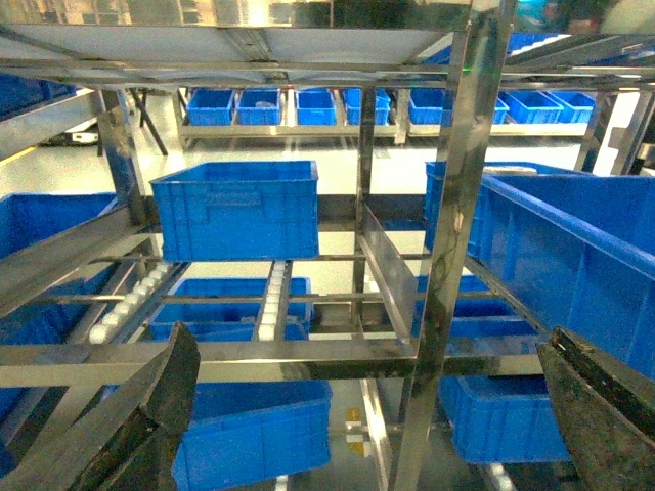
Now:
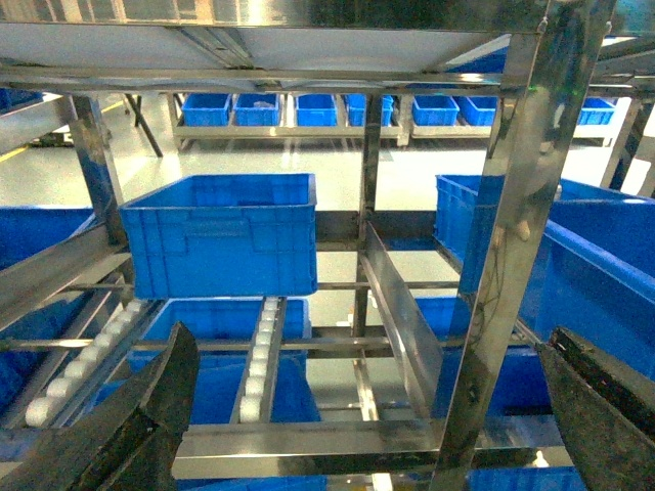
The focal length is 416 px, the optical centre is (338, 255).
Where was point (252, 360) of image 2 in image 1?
[266, 303]
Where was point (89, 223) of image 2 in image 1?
[113, 205]
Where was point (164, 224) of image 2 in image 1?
[188, 196]
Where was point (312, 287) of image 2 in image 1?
[315, 252]
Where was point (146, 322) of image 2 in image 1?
[172, 282]
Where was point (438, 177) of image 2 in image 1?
[427, 163]
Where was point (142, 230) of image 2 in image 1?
[170, 202]
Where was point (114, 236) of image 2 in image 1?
[135, 218]
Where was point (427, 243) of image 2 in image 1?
[418, 224]
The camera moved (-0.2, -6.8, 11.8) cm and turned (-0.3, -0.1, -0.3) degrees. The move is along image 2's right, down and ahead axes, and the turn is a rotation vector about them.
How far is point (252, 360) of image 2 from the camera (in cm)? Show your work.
Same point in image 1: (266, 303)
Lens distortion: small
With the camera's turn undone = (266, 303) rotated by (0.3, 0.1, 0.3) degrees = (267, 300)
Parallax in y = 300 - 360 = -60 px
Pixels from centre = 300 - 255 = 45 px
Depth = (focal length * move down - pixels from centre * move ahead) / parallax = (416 * (-6.8) - 45 * 11.8) / (-60) = (-2828.8 - 531) / (-60) = -3359.8 / (-60) = 56.0 cm
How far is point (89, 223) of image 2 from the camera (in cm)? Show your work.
Same point in image 1: (113, 205)
Lens distortion: small
With the camera's turn undone = (113, 205) rotated by (0.3, 0.1, 0.3) degrees = (114, 202)
Parallax in x = 114 - 89 = 25 px
Pixels from centre = 114 - 338 = -224 px
Depth = (focal length * move right - pixels from centre * move ahead) / parallax = (416 * (-0.2) - (-224) * 11.8) / 25 = (-83.2 - (-2643.2)) / 25 = 2560 / 25 = 102.4 cm
